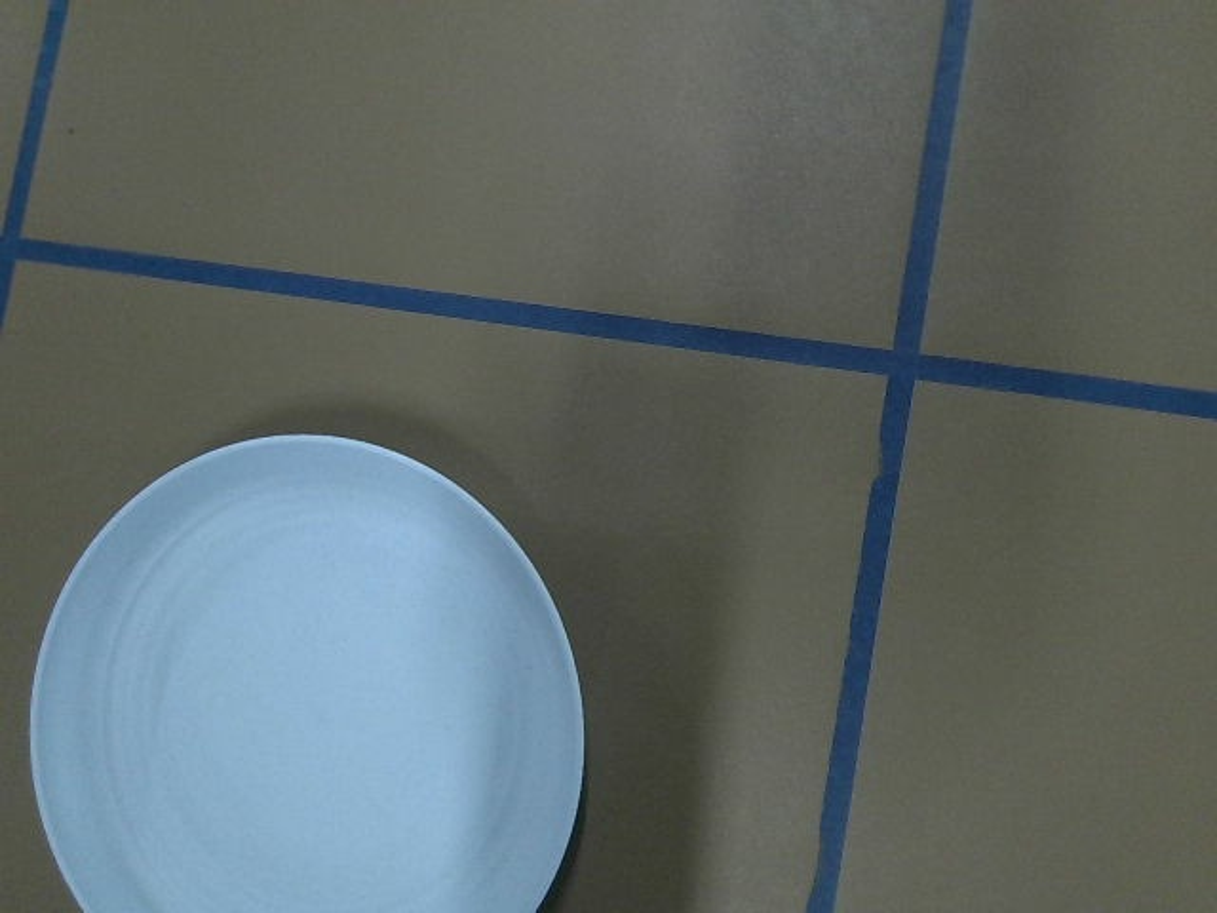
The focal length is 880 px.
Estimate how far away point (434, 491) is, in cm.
34.7
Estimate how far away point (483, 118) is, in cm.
37.6
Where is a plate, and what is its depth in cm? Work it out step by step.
Position in the image: (307, 685)
Edges: (37, 674), (575, 674)
Size in pixels = 575 - 37 = 538 px
Real size ≈ 22.5 cm
Distance = focal length · real size / size in pixels = 880 · 22.5 / 538 = 36.8 cm
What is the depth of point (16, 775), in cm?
38.7
